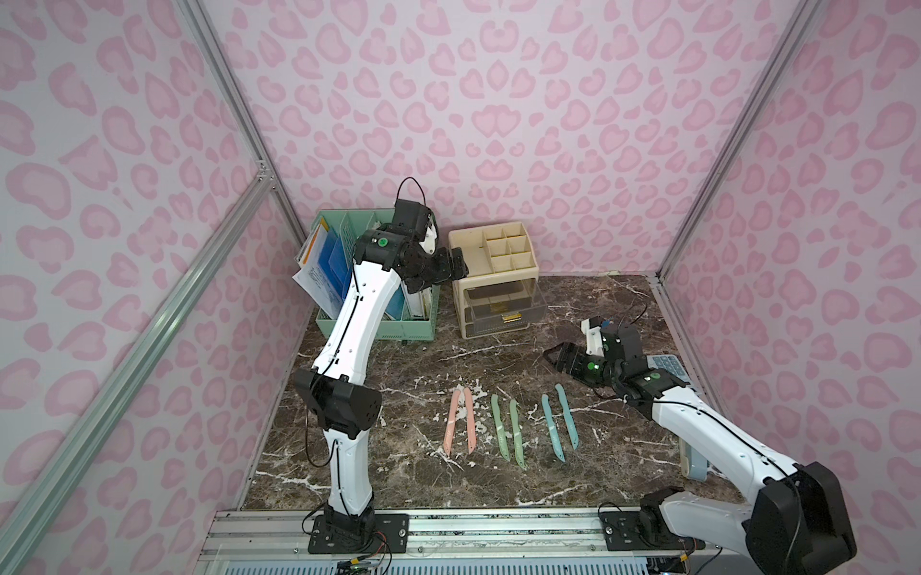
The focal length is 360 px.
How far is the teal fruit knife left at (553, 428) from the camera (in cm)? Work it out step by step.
True span ≈ 16.3 cm
Opposite edges: (544, 395), (562, 461)
Span in the image = √((562 − 544)² + (461 − 395)²) = 68 px
Distance = focal length × true span / span in the image = 360 × 16.3 / 68 = 86.3 cm
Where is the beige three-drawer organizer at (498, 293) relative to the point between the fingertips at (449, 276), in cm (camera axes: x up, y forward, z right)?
-3.2, 15.3, 12.3
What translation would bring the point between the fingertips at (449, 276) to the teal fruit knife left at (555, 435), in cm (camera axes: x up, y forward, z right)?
-38.6, 6.1, 25.6
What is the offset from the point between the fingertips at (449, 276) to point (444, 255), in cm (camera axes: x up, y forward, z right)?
3.5, -10.3, -0.2
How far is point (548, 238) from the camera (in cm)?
116.7
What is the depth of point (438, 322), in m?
1.12
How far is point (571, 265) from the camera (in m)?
1.26
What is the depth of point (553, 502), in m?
0.79
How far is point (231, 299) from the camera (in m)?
0.85
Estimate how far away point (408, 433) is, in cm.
89.4
